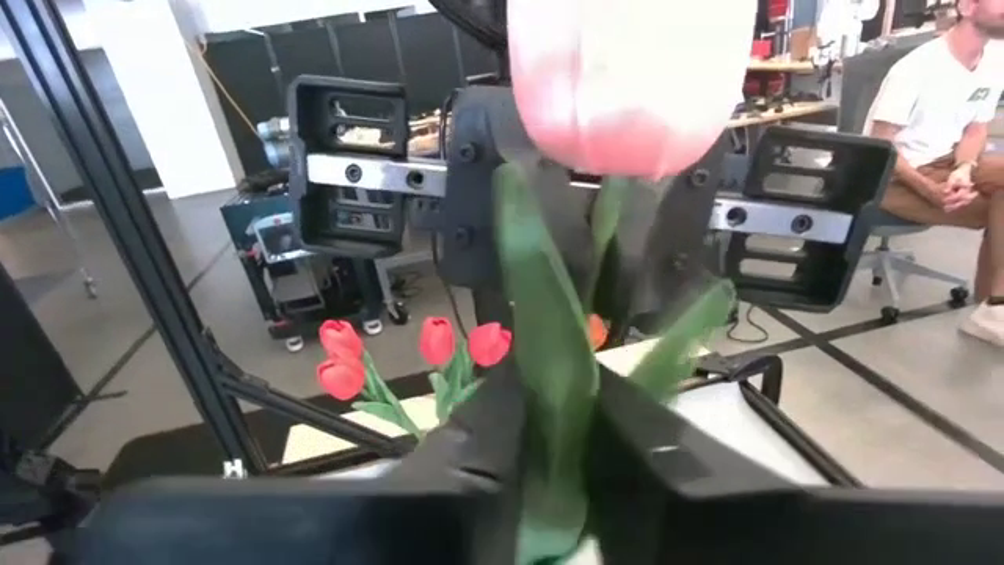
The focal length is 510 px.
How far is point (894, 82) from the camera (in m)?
1.928
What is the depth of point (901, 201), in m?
2.088
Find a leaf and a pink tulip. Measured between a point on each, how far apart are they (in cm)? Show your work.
Leaf: pixel (552, 350), depth: about 8.5 cm
Pink tulip: pixel (629, 65), depth: about 7.5 cm
Offset across the image: about 4.5 cm
Depth offset = 8.5 - 7.5 = 1.0 cm
Straight-line distance = sqrt(offset across the image^2 + depth offset^2) = sqrt(4.5^2 + 1.0^2) = 4.6 cm
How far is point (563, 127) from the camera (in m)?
0.080
